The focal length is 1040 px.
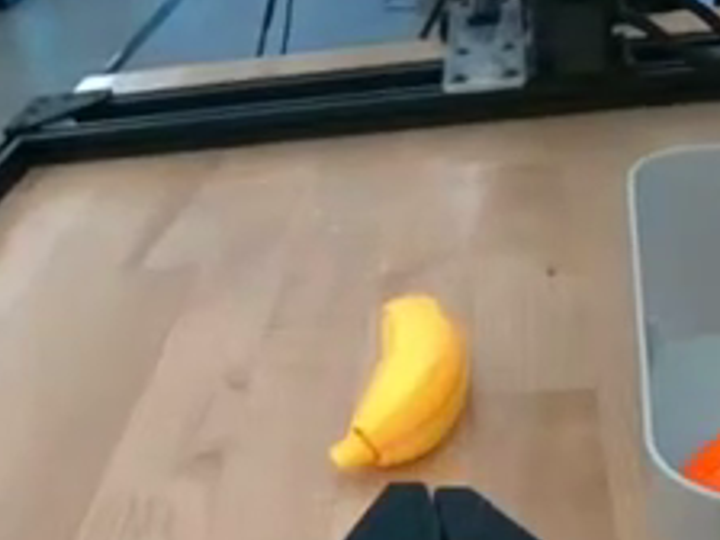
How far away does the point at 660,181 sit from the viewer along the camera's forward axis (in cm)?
38.2

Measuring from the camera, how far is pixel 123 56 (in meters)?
3.327

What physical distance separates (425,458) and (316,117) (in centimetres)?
32.7

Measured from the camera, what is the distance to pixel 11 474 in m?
0.403

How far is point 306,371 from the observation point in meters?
0.436

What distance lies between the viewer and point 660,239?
15.42 inches

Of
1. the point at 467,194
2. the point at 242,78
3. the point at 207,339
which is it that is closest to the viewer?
the point at 207,339

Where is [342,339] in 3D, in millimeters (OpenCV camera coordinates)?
(-8, 31, 455)

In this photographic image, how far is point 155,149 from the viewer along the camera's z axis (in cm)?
67.5

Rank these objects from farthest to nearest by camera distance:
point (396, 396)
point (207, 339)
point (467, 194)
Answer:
1. point (467, 194)
2. point (207, 339)
3. point (396, 396)

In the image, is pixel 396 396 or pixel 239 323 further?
pixel 239 323

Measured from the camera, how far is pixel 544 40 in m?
0.633

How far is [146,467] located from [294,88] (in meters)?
0.364

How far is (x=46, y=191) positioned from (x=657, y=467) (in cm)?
49.9

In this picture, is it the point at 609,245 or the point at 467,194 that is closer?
the point at 609,245

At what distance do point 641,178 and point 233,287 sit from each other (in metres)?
0.211

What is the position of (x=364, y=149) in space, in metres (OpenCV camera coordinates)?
(0.002, -0.071, 0.632)

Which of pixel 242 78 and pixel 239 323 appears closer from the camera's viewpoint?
pixel 239 323

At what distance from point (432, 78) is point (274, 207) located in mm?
159

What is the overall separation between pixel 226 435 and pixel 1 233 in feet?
0.885

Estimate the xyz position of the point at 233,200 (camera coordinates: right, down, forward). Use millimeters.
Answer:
(-72, -38, 595)

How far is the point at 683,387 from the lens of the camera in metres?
0.385

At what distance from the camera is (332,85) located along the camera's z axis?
2.276 feet
